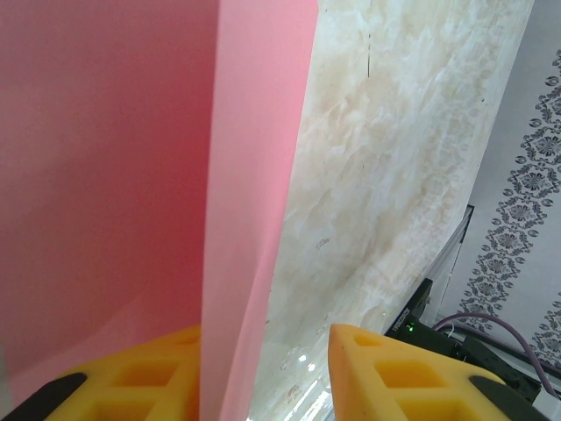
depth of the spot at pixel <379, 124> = 19 cm
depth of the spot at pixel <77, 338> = 9 cm
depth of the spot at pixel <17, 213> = 7 cm
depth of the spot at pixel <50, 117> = 6 cm
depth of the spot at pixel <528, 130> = 51 cm
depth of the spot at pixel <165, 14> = 7 cm
